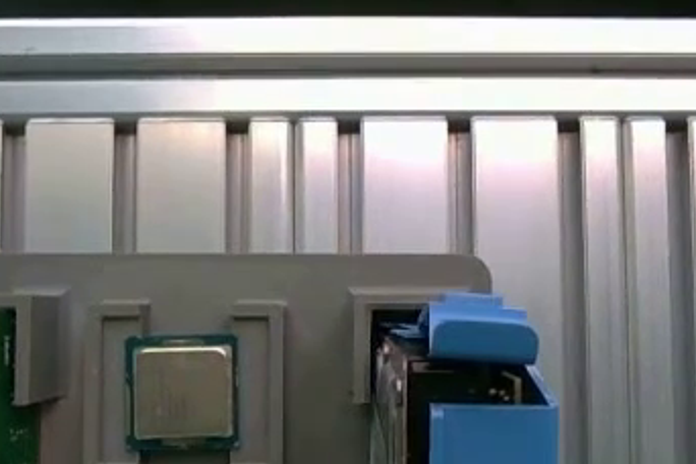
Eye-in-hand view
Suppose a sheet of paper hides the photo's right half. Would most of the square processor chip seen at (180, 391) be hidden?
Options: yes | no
no
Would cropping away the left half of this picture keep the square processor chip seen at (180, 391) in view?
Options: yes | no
no
